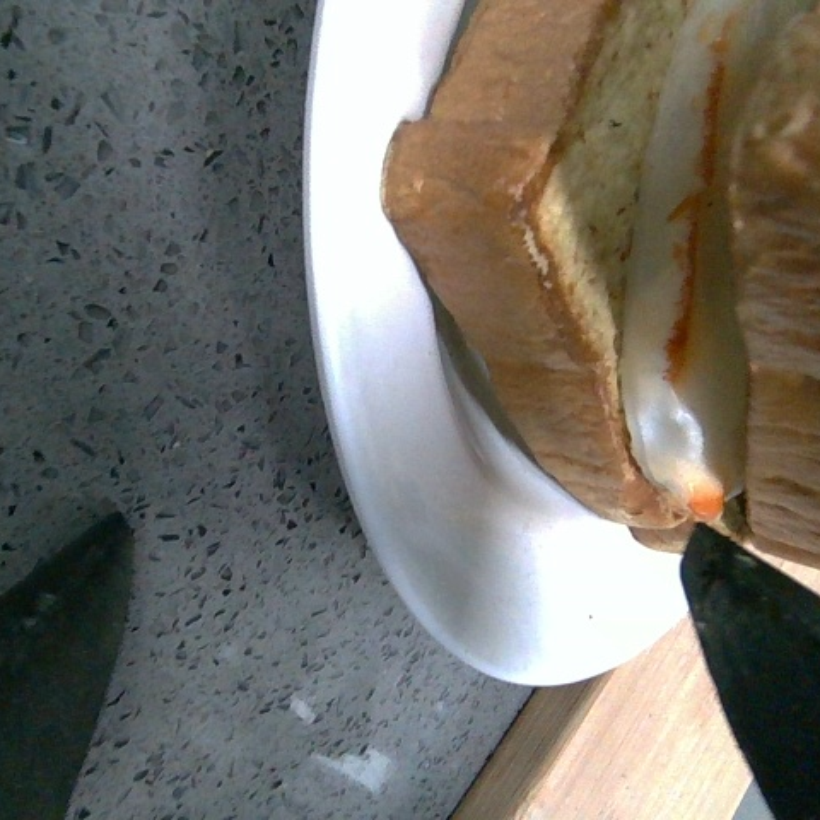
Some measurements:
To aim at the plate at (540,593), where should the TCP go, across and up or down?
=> Right 1 in and down 1 in.
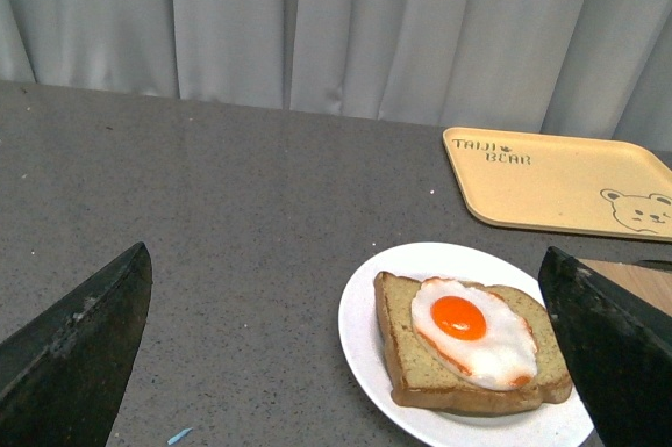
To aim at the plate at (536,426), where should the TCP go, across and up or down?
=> Right 6 in and down 9 in.
